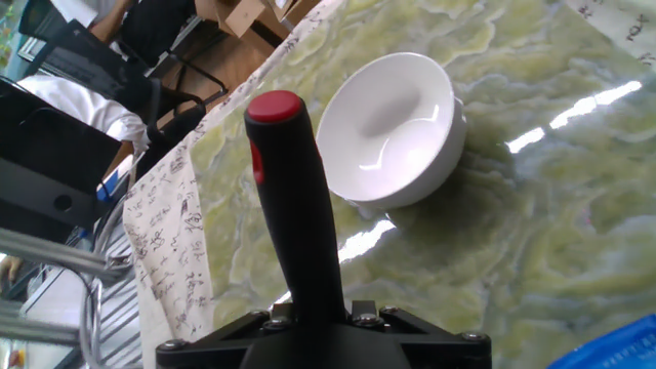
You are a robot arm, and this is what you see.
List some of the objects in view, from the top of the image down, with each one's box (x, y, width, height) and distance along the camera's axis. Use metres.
black office chair: [118, 0, 110, 104], 2.422 m
black office chair: [27, 20, 179, 154], 1.913 m
white bowl: [317, 52, 149, 156], 0.584 m
blue plastic object: [97, 171, 22, 31], 1.292 m

